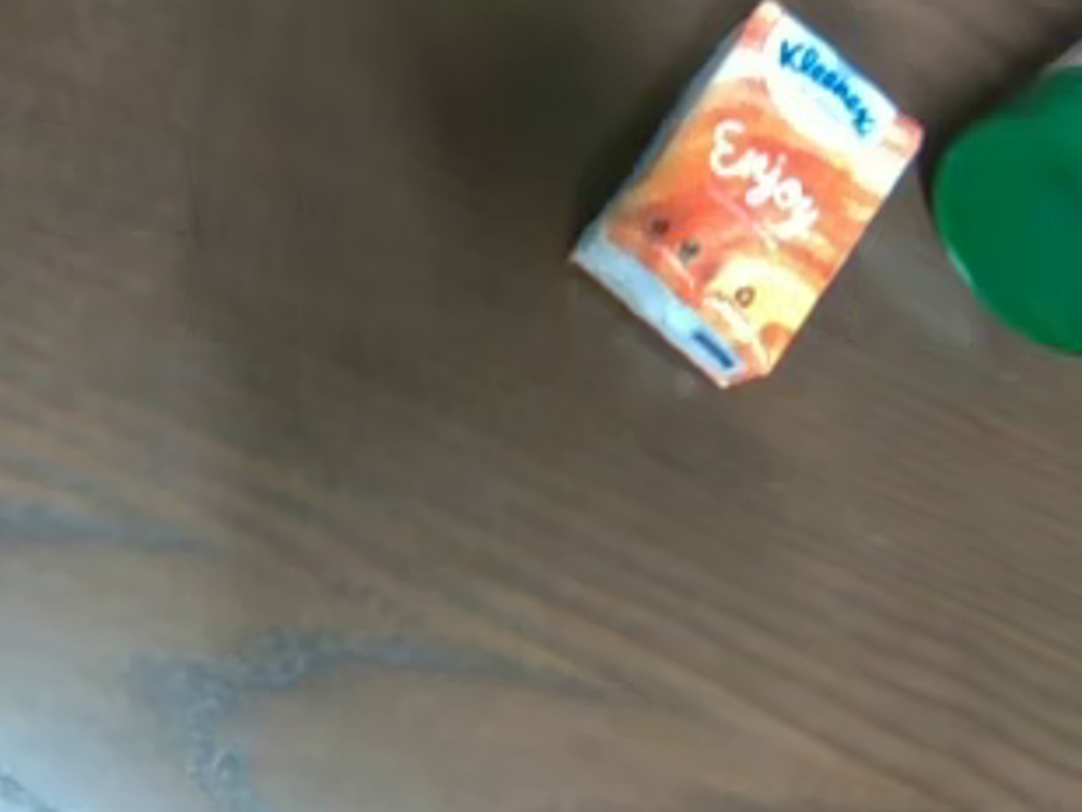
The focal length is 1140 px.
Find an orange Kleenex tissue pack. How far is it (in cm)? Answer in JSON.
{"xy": [716, 246], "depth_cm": 25.4}
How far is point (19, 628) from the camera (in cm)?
25.1
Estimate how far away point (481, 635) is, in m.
0.271
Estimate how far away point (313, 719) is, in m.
0.263
